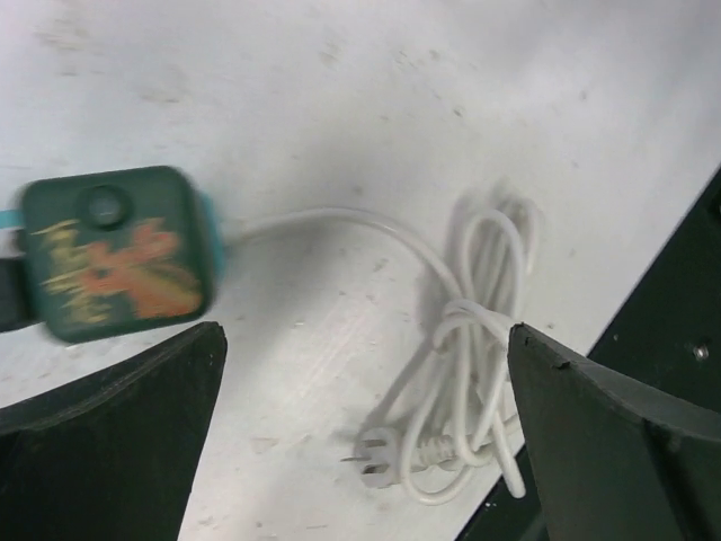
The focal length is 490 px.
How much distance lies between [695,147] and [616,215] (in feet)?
0.268

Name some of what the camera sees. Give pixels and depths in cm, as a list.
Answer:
- dark green block [115,253]: 16.8 cm

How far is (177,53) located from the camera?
0.250 meters

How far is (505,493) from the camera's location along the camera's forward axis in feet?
1.051

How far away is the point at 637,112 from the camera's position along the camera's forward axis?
319 millimetres

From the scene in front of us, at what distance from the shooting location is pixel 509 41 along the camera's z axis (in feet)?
0.959

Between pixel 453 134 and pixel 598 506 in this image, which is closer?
pixel 598 506

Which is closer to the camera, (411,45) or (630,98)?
(411,45)

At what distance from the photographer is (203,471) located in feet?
0.897

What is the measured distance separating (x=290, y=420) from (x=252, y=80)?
0.189 m

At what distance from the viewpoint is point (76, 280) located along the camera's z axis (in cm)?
16.6

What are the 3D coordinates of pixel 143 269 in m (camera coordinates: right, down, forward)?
(-0.075, 0.000, 0.171)

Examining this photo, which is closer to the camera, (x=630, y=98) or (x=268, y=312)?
(x=268, y=312)

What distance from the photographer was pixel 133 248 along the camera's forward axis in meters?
0.170

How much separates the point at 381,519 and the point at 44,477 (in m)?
0.268

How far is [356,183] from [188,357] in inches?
6.91

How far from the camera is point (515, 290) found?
0.953ft

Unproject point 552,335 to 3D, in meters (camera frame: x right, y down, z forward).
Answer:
(0.128, 0.043, 0.319)
